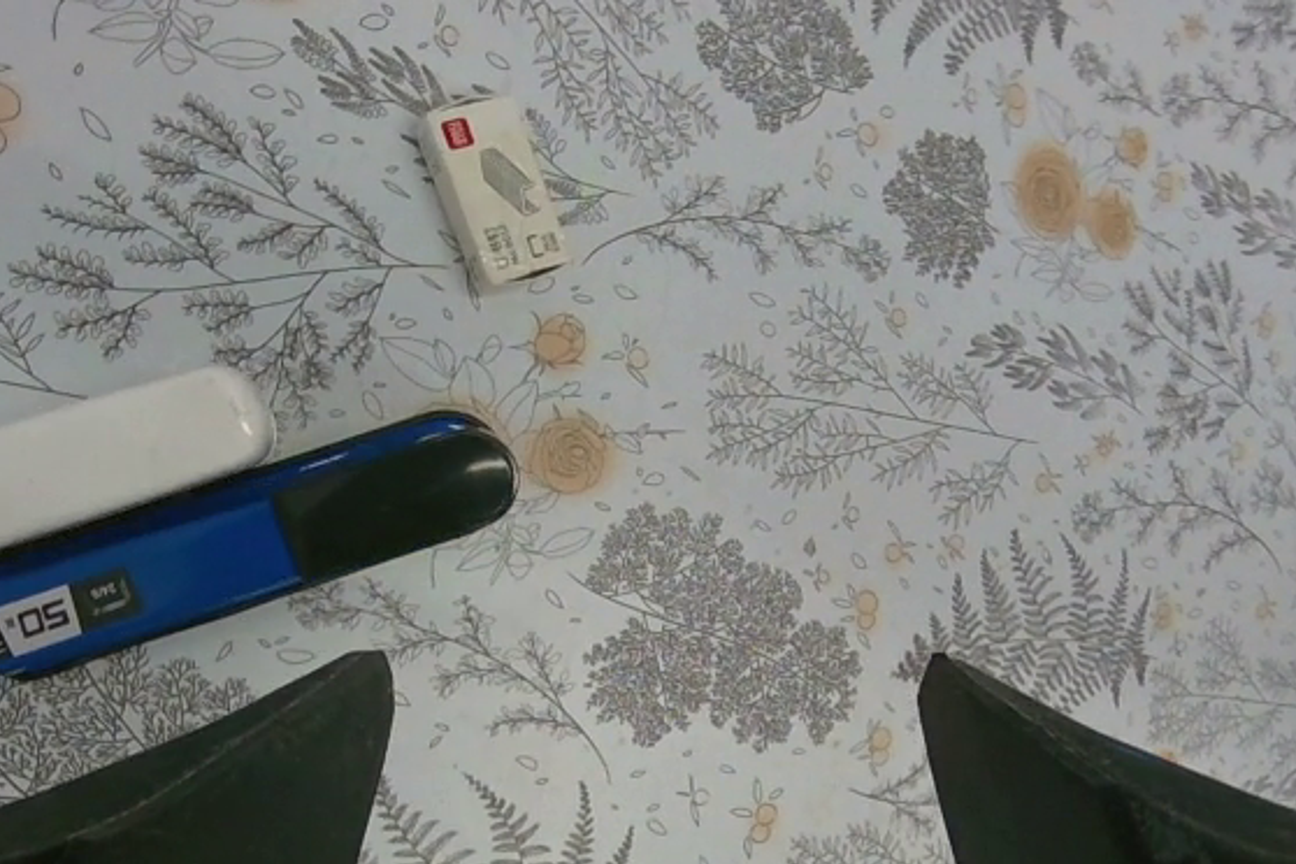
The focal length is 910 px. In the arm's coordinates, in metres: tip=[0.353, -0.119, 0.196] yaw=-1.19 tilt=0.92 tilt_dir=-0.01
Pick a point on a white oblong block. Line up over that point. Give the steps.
White oblong block: at (91, 458)
Spot straight below the gripper: (430, 595)
Gap right in the image ≈ -0.093 m
Gap up in the image ≈ 0.039 m
Image right, in the arm's axes = (cos(yaw), sin(yaw)) = (cos(-1.19), sin(-1.19)) = (0.372, -0.928)
Image up, in the arm's axes = (-sin(yaw), cos(yaw)) = (0.928, 0.372)
Move = gap right × image right + gap up × image up = -0.093 × (0.372, -0.928) + 0.039 × (0.928, 0.372) = (0.002, 0.101) m
Goal = tip + move = (0.353, -0.119) + (0.002, 0.101) = (0.355, -0.018) m
Distance to move = √(0.002² + 0.101²) = 0.101 m
Lined up to begin with (within 0.02 m)? 0.101 ≥ 0.02, so no
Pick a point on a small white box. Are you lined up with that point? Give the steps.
Small white box: at (474, 140)
Spot straight below the gripper: (430, 595)
Gap right in the image ≈ 0.010 m
Gap up in the image ≈ 0.143 m
Image right, in the arm's axes = (cos(yaw), sin(yaw)) = (cos(-1.19), sin(-1.19)) = (0.372, -0.928)
Image up, in the arm's axes = (-sin(yaw), cos(yaw)) = (0.928, 0.372)
Move = gap right × image right + gap up × image up = 0.010 × (0.372, -0.928) + 0.143 × (0.928, 0.372) = (0.136, 0.044) m
Goal = tip + move = (0.353, -0.119) + (0.136, 0.044) = (0.489, -0.075) m
Distance to move = √(0.136² + 0.044²) = 0.143 m
Lined up (within 0.02 m)? 0.143 ≥ 0.02, so no
